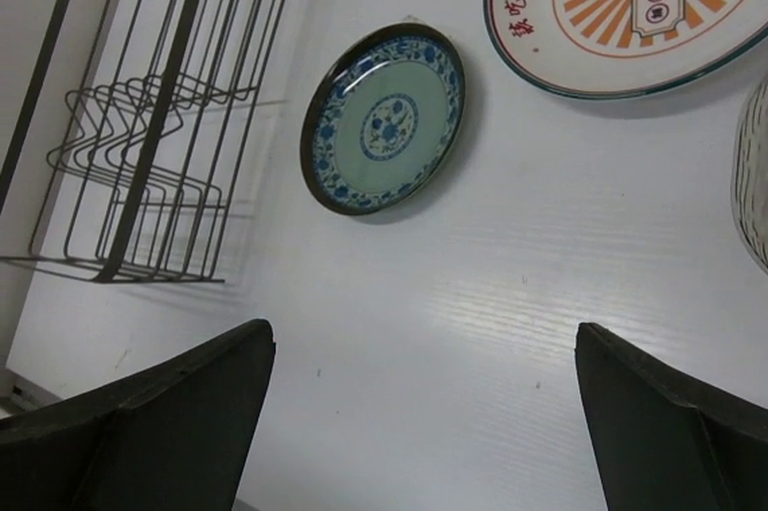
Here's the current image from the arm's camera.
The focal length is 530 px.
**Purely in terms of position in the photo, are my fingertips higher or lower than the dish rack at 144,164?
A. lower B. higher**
A

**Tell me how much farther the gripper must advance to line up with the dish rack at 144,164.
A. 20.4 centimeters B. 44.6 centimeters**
A

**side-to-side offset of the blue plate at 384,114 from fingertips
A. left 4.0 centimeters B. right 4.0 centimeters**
A

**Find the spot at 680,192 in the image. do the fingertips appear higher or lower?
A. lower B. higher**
A

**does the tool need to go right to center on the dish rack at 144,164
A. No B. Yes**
A

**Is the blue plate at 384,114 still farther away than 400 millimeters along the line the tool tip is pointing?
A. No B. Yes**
A

